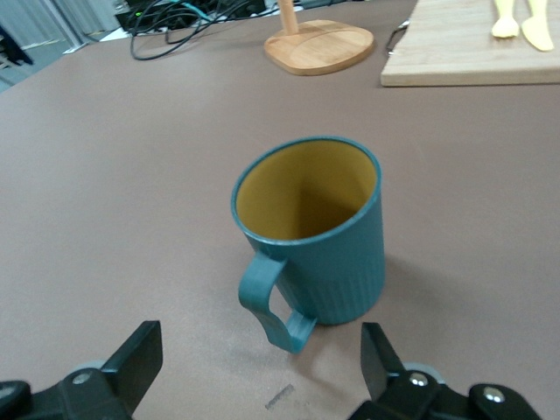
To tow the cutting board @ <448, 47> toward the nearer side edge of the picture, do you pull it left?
No.

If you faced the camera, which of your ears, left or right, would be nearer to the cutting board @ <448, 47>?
Left.

